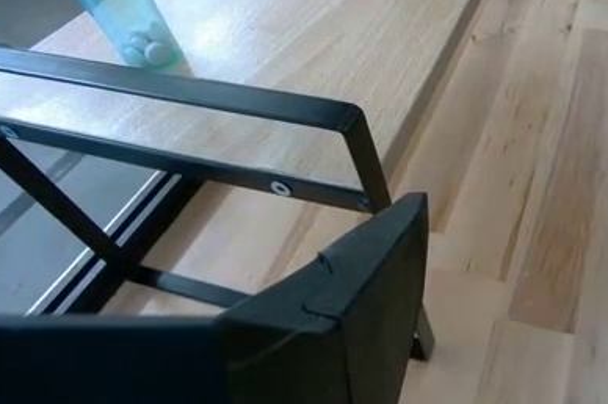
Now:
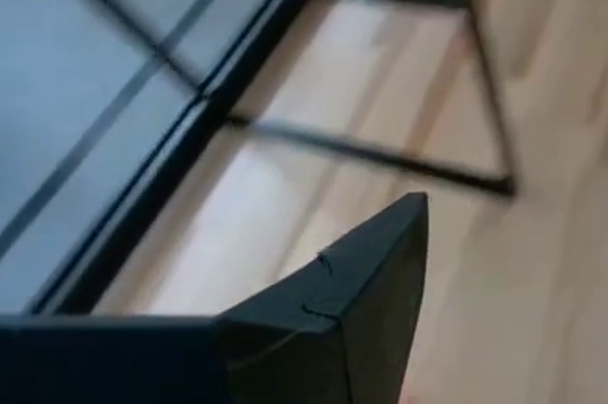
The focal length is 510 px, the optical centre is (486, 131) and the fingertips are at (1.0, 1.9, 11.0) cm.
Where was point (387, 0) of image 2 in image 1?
[301, 200]
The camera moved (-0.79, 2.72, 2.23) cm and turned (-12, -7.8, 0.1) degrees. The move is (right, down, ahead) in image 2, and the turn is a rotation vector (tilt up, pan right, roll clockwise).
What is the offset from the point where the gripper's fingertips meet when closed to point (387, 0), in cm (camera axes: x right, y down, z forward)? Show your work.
Same point in image 1: (301, 200)
Lens distortion: small
Corrected for the turn = (301, 200) rotated by (12, 7.8, -0.1) degrees = (377, 92)
Disparity in y = 92 - 0 = 92 px
Pixels from centre = 92 - 131 = -39 px
Depth = (focal length · move down - pixels from centre · move ahead) / disparity = (510 · 2.72 - (-39) · 2.23) / 92 = (1387.2 - (-86.97)) / 92 = 1474.17 / 92 = 16.0 cm
Right of the camera = (x - centre x) · depth / focal length = (387 - 486) · 16.0 / 510 = -3.1 cm
Down from the camera = (y - centre y) · depth / focal length = (0 - 131) · 16.0 / 510 = -4.1 cm
Offset = (right, down, depth) - fingertips = (-3.1, -4.1, 16.0) - (1.0, 1.9, 11.0) = (-4.1, -6.0, 5.0) cm
If I closed now, would that point be between the fingertips? no
